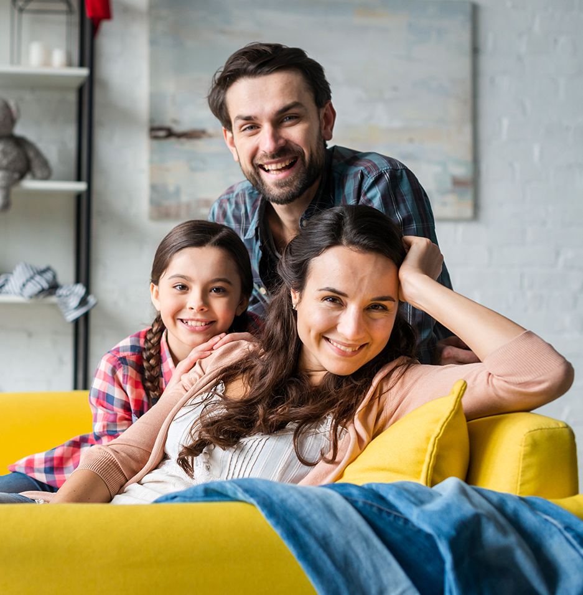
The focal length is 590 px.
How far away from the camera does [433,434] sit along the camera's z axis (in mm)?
933

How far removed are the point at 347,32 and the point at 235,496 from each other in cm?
263

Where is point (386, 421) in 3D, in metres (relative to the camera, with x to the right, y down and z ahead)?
(0.19, 0.25, 1.17)

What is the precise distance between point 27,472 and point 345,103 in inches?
85.1

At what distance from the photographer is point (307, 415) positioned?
46.1 inches

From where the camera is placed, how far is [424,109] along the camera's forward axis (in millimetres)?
2906

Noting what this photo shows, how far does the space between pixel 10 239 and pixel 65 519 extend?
235 cm

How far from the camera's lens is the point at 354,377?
124 cm

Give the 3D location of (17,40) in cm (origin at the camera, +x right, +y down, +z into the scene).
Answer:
(-126, -119, 272)

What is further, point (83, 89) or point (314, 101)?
point (83, 89)

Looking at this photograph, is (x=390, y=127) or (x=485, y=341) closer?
(x=485, y=341)

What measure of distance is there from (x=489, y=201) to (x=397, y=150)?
21.1 inches

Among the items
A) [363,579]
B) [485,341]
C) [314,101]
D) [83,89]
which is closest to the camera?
[363,579]

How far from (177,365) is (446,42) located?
2265 mm

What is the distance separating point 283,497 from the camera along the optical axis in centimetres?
72

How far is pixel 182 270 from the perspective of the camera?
148 cm

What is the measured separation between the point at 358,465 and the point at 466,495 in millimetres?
323

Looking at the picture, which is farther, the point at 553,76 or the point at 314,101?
the point at 553,76

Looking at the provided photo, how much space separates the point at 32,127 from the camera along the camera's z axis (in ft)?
8.91

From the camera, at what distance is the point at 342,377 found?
4.06 ft

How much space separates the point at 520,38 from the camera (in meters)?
2.99

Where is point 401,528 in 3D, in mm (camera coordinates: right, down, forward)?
(134, 280, 718)

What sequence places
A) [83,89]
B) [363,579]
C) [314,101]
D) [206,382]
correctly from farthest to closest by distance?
[83,89], [314,101], [206,382], [363,579]
